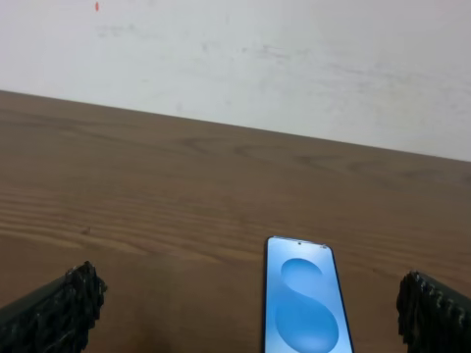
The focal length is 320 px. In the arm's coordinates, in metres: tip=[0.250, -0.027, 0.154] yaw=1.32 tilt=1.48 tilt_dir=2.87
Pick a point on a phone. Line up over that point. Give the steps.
Phone: pixel (304, 320)
Where the gripper would land: below the picture
Gap right in the picture ≈ 0.077 m
Gap up in the picture ≈ 0.105 m
Picture right, in the arm's axes = (cos(yaw), sin(yaw)) = (cos(1.32), sin(1.32)) = (0.248, 0.969)
Picture up, in the arm's axes = (-sin(yaw), cos(yaw)) = (-0.969, 0.248)
Move = gap right × picture right + gap up × picture up = 0.077 × (0.248, 0.969) + 0.105 × (-0.969, 0.248) = (-0.083, 0.101) m
Target = tip + move = (0.250, -0.027) + (-0.083, 0.101) = (0.167, 0.074) m
Distance to move = √((-0.083)² + 0.101²) = 0.131 m
Lined up before moving (within 0.02 m)? 0.131 ≥ 0.02, so no
